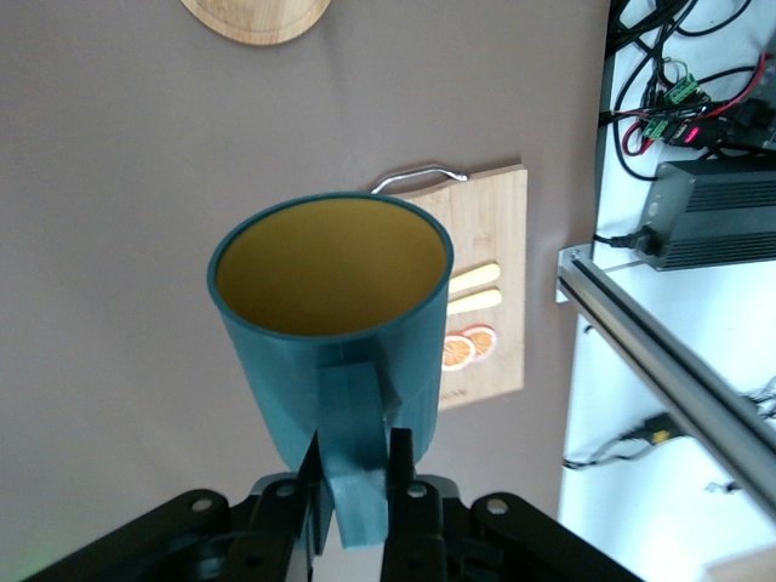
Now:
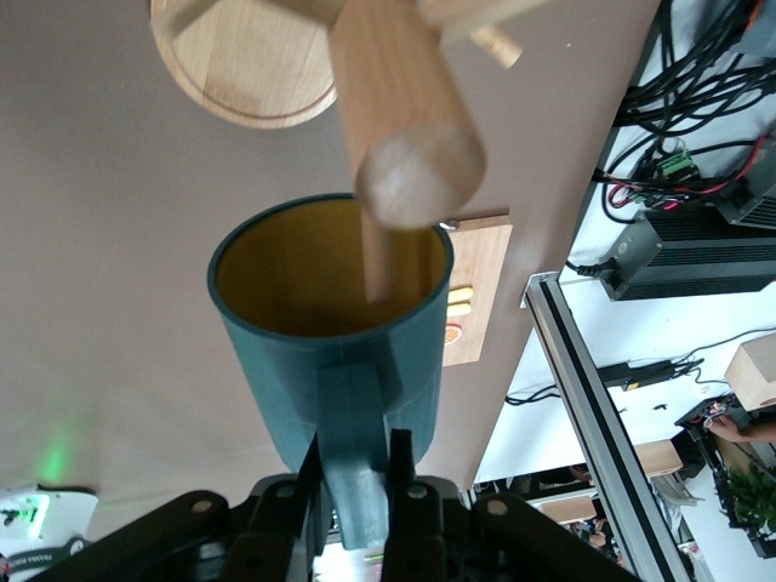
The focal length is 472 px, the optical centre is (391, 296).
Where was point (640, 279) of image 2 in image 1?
[682, 234]
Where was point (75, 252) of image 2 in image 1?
[67, 225]
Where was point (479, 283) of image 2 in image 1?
[504, 258]
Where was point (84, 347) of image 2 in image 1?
[70, 373]
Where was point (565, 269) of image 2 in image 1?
[597, 245]
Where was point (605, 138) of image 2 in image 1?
[602, 63]
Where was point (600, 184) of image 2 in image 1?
[610, 126]
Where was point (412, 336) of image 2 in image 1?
moved
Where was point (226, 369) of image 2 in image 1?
[230, 409]
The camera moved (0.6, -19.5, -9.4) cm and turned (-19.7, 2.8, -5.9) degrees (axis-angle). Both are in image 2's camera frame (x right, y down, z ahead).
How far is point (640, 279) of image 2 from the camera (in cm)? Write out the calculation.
In image 1: (682, 234)
Lens distortion: small
Corrected for the turn = (682, 234) rotated by (19.7, -2.8, 5.9) degrees = (692, 92)
Shift in y = 92 - 279 = -187 px
Pixels from centre = 92 - 296 = -204 px
Depth = (focal length * move down - pixels from centre * move ahead) / shift = (472 * (-19.5) - (-204) * (-9.4)) / (-187) = (-9204 - 1917.6) / (-187) = -11121.6 / (-187) = 59.5 cm
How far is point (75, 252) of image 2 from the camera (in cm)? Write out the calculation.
In image 1: (67, 225)
Lens distortion: small
Corrected for the turn = (67, 225) rotated by (19.7, -2.8, 5.9) degrees = (2, -7)
Shift in y = -7 - 252 = -259 px
Pixels from centre = -7 - 296 = -303 px
Depth = (focal length * move down - pixels from centre * move ahead) / shift = (472 * (-19.5) - (-303) * (-9.4)) / (-259) = (-9204 - 2848.2) / (-259) = -12052.2 / (-259) = 46.5 cm
